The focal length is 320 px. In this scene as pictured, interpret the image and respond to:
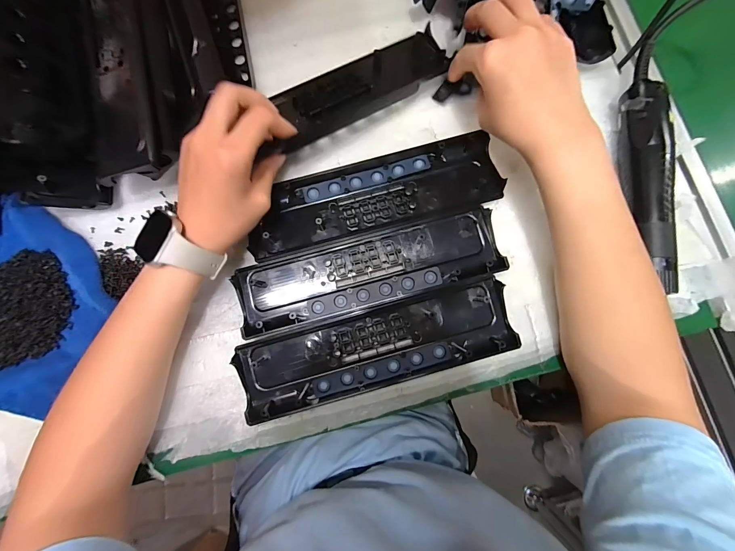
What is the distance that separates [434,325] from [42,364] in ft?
1.202

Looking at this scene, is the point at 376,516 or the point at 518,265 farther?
the point at 518,265

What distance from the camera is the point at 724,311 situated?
0.996 feet

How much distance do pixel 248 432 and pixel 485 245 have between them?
11.17 inches

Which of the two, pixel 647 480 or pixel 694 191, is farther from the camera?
pixel 694 191

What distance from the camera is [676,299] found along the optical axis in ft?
1.001

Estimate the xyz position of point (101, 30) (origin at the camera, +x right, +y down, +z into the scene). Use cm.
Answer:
(-22.6, -20.9, 27.0)

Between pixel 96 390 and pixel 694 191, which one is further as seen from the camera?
pixel 694 191

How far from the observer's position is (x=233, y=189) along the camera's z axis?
0.237 m

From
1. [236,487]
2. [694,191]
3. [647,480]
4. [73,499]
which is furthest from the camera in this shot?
[236,487]

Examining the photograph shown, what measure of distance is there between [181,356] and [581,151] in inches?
14.60

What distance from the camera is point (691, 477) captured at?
19.4 centimetres

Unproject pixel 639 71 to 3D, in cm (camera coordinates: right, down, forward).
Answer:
(25.7, -19.3, 29.9)

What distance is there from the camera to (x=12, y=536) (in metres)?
0.207

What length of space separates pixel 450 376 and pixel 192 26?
1.283ft

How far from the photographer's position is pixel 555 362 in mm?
299

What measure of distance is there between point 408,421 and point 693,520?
0.908 feet

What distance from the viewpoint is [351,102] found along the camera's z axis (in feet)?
1.022

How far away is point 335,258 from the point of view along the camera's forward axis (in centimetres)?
30.5

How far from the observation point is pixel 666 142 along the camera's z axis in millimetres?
290

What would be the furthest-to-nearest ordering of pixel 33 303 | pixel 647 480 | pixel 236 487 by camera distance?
pixel 236 487, pixel 33 303, pixel 647 480

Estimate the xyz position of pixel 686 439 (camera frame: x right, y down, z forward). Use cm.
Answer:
(21.3, 11.0, 21.1)

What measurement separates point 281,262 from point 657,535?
321mm
